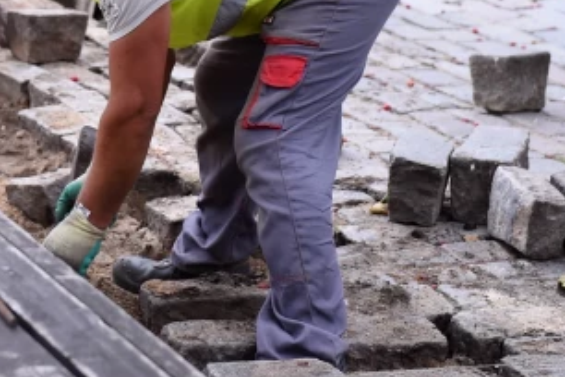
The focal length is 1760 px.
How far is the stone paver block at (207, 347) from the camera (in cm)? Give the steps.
Edge pixels: (160, 335), (254, 335)
Actual size ≈ 22.3 cm
Apparent size = 254 - 160 = 94 px
Distance = focal length × actual size / apparent size = 1760 × 22.3 / 94 = 417.5 cm
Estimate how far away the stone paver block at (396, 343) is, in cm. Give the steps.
Edge pixels: (346, 341), (447, 342)
Actual size ≈ 24.4 cm
Apparent size = √((447 - 346)² + (342 - 341)²) = 101 px
Distance = focal length × actual size / apparent size = 1760 × 24.4 / 101 = 425.2 cm
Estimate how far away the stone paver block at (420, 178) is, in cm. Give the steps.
Edge pixels: (426, 131), (410, 225)
Actual size ≈ 27.3 cm
Apparent size = √((426 - 410)² + (225 - 131)²) = 95 px
Distance = focal length × actual size / apparent size = 1760 × 27.3 / 95 = 505.8 cm
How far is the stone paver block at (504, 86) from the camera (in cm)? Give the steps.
Edge pixels: (471, 81), (547, 81)
Actual size ≈ 27.6 cm
Apparent size = 547 - 471 = 76 px
Distance = focal length × actual size / apparent size = 1760 × 27.6 / 76 = 639.2 cm
